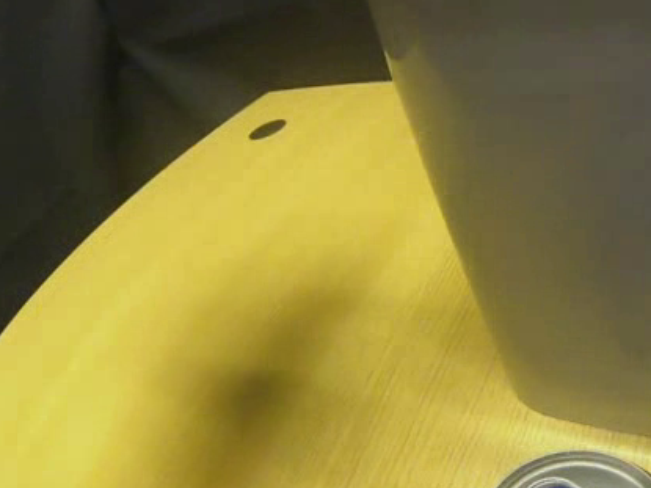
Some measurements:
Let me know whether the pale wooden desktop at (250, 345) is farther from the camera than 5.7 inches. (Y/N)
Y

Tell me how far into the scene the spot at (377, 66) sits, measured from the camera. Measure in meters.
0.648 meters

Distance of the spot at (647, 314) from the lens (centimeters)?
12.7 centimeters

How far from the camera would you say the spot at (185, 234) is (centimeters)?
51.7 centimeters

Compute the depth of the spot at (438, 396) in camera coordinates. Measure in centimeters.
25.7 centimeters

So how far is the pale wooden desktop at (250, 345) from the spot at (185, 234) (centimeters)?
21.1 centimeters

